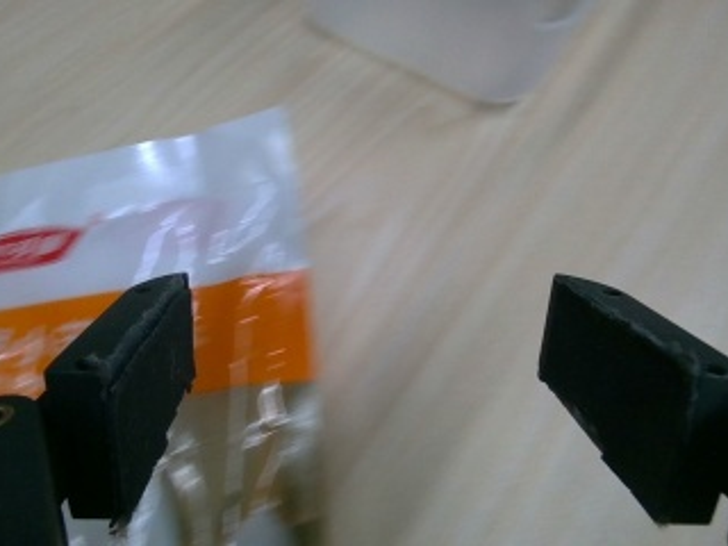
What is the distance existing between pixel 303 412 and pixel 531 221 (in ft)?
0.425

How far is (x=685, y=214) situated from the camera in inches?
8.83

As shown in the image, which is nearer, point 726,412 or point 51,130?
point 726,412

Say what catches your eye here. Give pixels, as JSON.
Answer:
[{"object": "orange-white packet", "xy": [69, 324]}]

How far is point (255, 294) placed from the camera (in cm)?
16.4

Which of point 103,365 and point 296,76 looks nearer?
point 103,365

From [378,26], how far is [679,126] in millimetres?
152

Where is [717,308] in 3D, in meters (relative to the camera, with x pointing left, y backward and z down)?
(-0.138, -0.204, 0.014)

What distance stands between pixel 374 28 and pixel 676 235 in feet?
0.541

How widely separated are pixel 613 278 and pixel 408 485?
0.118 m

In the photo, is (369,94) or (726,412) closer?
(726,412)

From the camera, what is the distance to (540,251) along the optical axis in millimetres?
212

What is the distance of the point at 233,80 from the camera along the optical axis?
0.248 meters

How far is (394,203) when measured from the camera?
219 mm

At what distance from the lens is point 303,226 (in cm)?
21.1

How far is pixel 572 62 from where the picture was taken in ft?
0.868

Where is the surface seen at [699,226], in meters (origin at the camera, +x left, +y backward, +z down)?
(-0.143, -0.222, -0.020)

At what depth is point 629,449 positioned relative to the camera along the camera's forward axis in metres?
0.079
